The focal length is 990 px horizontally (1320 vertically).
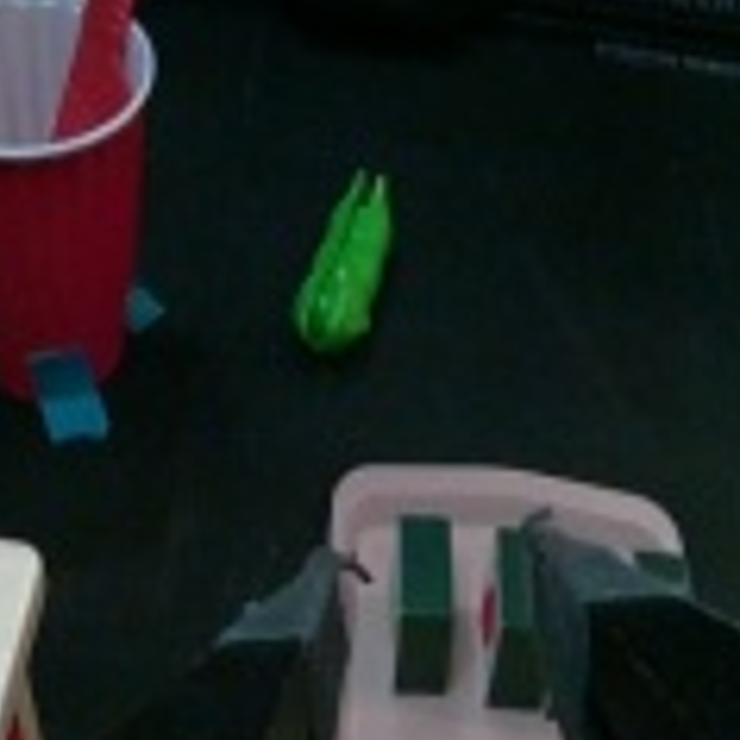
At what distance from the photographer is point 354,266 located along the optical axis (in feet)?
1.664

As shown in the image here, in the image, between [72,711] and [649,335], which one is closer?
[72,711]

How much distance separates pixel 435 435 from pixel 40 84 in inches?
8.59

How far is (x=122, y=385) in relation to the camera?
0.478 metres

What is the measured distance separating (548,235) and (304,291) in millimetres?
161

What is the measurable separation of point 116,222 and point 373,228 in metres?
0.150

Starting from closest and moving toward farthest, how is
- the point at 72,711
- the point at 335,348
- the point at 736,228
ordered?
the point at 72,711
the point at 335,348
the point at 736,228

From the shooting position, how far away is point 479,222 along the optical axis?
57.7 centimetres

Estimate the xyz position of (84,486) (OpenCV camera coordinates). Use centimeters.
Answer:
(-12.5, 3.9, 44.0)

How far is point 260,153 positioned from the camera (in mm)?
598

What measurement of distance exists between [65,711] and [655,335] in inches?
13.13

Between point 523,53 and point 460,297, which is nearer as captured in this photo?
point 460,297

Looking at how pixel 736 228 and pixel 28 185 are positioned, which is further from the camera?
pixel 736 228

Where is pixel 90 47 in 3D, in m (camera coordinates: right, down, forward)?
(-0.113, -0.099, 0.412)

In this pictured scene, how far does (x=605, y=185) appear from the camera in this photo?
2.003 feet

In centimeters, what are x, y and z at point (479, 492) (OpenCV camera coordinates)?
(5.0, 4.2, 44.2)

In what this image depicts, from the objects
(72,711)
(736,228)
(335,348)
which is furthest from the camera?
(736,228)

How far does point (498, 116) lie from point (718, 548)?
0.921 ft

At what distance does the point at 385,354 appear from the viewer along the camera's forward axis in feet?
1.662

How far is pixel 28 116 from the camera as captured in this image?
461mm

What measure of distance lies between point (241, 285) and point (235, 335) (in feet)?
0.100

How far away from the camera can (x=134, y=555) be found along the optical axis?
0.421 metres

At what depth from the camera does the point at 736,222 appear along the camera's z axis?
1.964 ft
